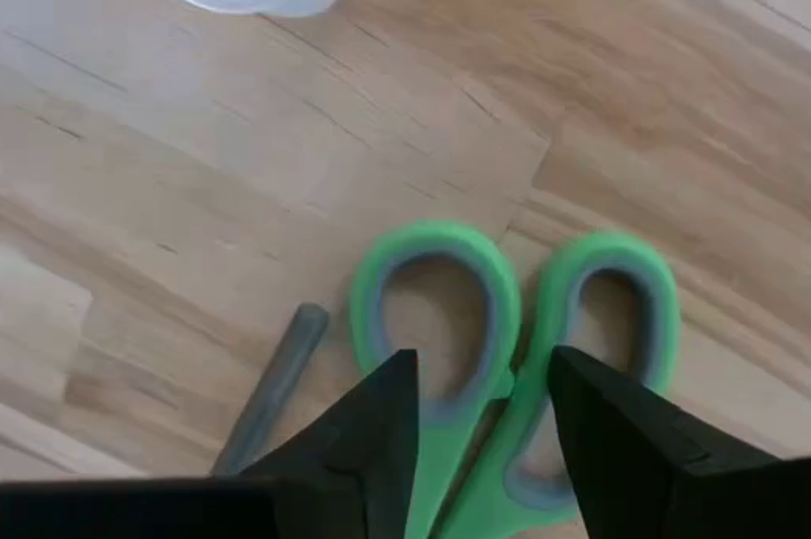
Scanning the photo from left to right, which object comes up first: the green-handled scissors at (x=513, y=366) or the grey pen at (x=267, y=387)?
the grey pen
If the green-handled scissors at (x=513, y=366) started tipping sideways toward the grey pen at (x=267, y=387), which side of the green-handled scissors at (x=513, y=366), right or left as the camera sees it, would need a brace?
left
